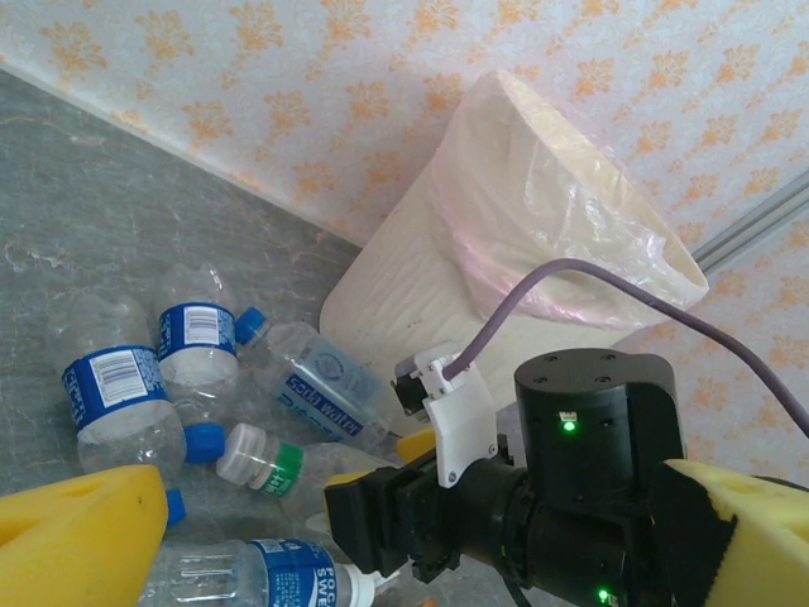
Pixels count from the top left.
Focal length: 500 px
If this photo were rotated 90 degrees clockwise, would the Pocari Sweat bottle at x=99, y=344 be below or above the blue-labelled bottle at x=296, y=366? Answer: above
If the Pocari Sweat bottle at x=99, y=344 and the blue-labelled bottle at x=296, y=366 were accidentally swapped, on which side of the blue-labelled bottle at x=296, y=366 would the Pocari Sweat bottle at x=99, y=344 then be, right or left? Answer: right
